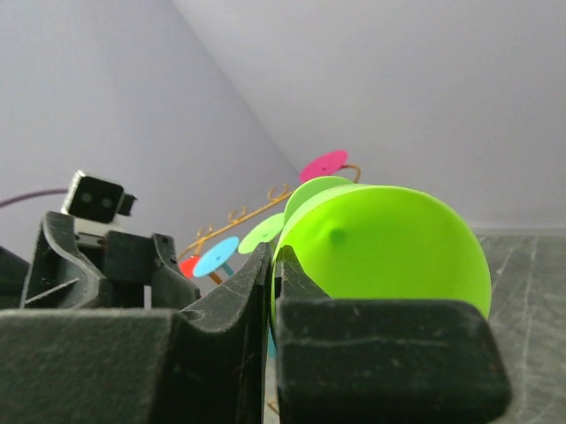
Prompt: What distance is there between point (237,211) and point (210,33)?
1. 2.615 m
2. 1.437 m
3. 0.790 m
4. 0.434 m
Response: 4

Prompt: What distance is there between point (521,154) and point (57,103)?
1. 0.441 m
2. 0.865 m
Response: 2

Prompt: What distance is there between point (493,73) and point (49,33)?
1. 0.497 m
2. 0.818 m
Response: 2

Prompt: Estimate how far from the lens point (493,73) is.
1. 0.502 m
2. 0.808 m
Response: 1

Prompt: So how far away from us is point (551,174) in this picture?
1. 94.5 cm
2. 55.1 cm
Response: 2

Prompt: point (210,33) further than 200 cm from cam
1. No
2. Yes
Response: 1

